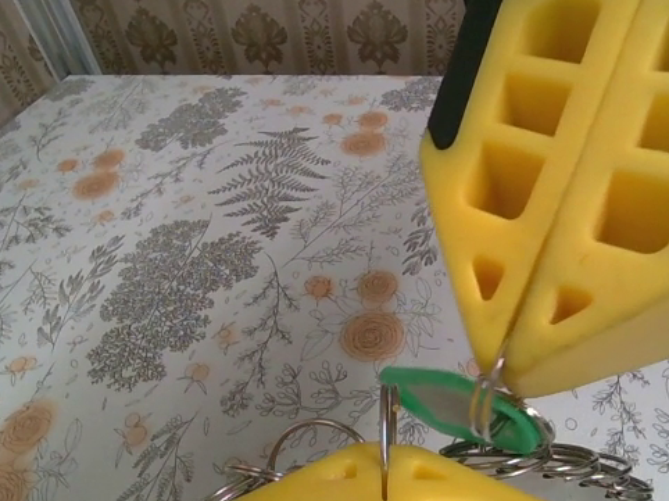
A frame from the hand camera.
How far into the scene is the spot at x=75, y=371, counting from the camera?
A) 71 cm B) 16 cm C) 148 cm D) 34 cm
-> D
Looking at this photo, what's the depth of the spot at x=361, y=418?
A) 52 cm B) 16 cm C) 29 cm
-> C
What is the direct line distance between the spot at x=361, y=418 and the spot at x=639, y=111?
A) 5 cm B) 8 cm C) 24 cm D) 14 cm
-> C
